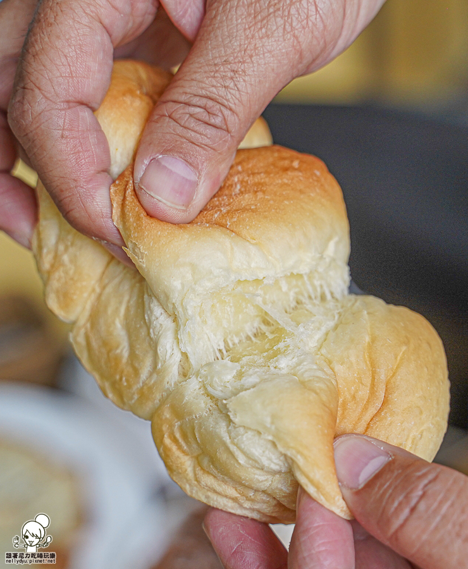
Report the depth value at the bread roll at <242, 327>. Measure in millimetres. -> approx. 202 millimetres
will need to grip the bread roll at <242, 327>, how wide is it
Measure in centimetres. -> approx. 7.3 centimetres
